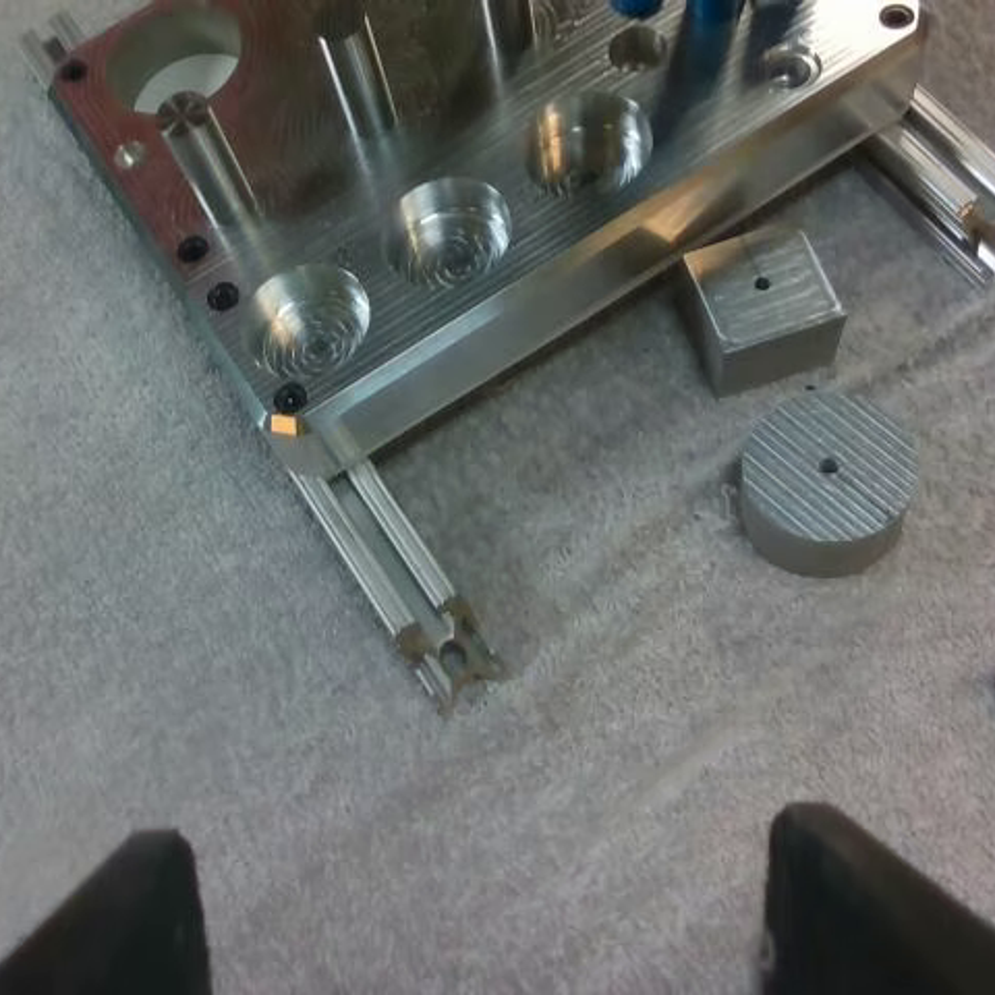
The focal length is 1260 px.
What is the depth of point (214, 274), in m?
0.404
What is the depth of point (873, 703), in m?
0.372
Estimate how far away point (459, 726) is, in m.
0.391
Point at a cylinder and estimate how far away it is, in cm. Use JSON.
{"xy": [193, 135], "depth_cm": 37.6}
